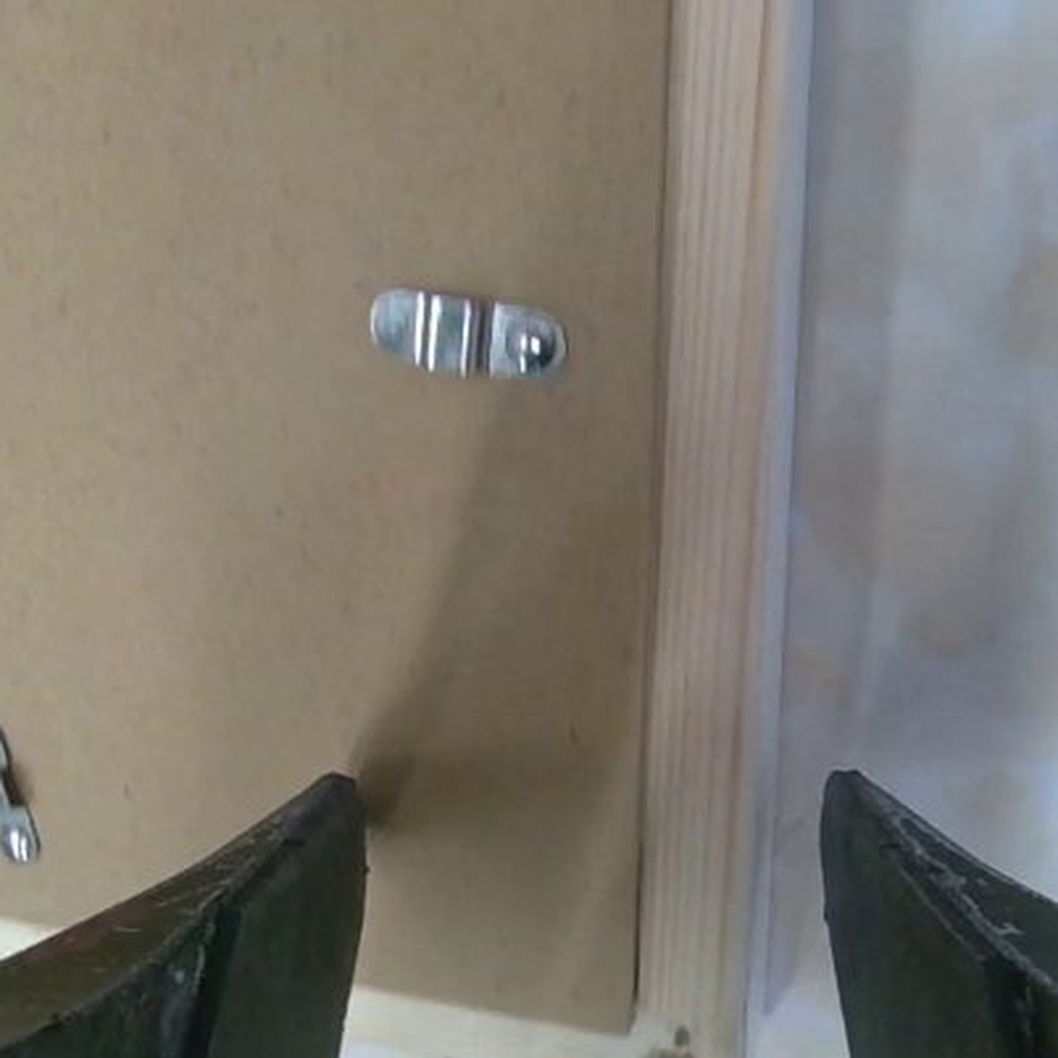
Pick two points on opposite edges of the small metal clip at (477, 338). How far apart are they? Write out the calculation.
Actual span ~ 2.3 cm
Endpoints: (372, 324), (565, 350)
Apparent span = sqrt((565 - 372)**2 + (350 - 324)**2) = 195 px
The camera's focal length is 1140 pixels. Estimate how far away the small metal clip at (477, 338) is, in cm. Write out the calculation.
Distance = focal length * actual span / apparent span = 1140 * 2.3 / 195 = 13.4 cm
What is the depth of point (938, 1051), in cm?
9.6
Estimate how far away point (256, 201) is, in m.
0.132
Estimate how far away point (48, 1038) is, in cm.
6.7
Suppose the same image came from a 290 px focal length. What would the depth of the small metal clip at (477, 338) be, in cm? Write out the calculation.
Distance = focal length * actual span / apparent span = 290 * 2.3 / 195 = 3.4 cm
